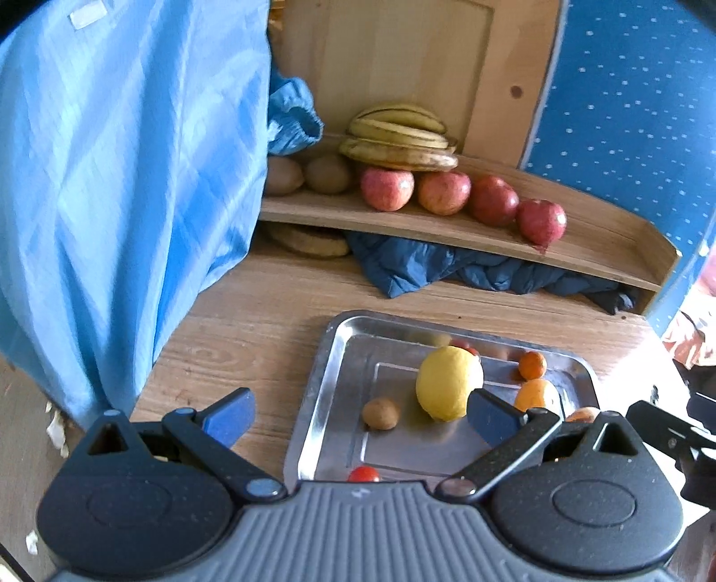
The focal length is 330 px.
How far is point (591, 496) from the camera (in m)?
0.047
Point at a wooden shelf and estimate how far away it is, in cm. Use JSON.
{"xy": [595, 251], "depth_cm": 41.3}
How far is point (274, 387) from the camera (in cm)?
27.0
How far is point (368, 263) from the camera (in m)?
0.387
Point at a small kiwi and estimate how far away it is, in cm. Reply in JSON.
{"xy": [381, 413], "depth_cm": 24.3}
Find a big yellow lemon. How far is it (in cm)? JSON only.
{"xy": [449, 383], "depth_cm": 24.0}
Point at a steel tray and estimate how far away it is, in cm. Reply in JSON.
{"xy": [340, 340], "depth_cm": 30.9}
